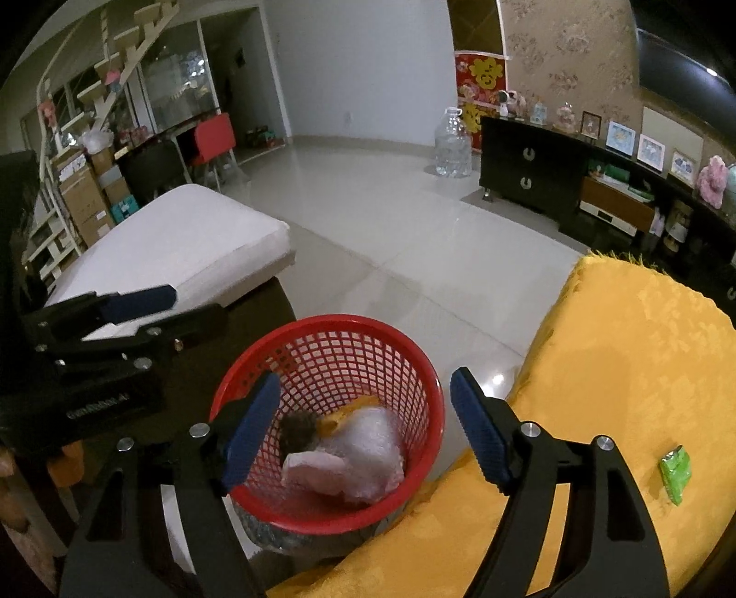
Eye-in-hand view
lens-to-spot at column 246, row 531 distance:
10 inches
depth reading for the spot at column 456, row 358:
27 inches
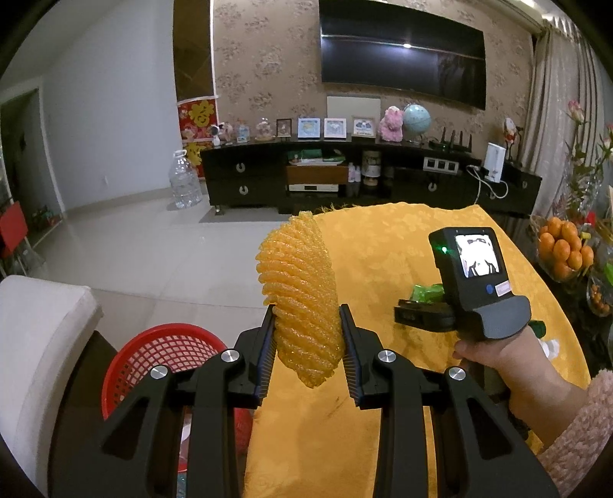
lens-to-spot at column 267, row 133 distance:
48 inches
depth reading for the spot at column 151, row 311:
32 inches
